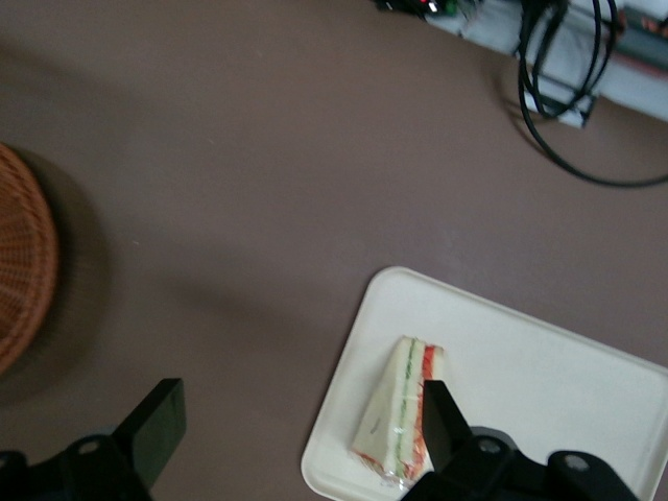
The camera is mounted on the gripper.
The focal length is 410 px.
Question: What's the 3D distance the point at [534, 218] to the sandwich near [402, 412], in millimeters?
Answer: 261 mm

Question: Find any tray and give the pixel.
Answer: [543, 387]

